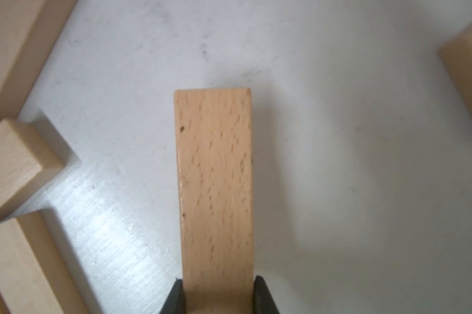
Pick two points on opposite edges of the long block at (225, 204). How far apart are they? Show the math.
Actual size ≈ 2.9 cm
Endpoints: (180, 206), (252, 203)
Size in pixels = √((252 − 180)² + (206 − 203)²) = 72 px
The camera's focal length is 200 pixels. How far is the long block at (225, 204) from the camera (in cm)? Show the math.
Depth = focal length × actual size / size in pixels = 200 × 2.9 / 72 = 8.1 cm
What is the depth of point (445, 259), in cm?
12.6
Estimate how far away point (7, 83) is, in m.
0.098
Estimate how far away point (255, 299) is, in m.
0.083
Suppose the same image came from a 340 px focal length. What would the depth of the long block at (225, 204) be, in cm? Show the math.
Depth = focal length × actual size / size in pixels = 340 × 2.9 / 72 = 13.7 cm
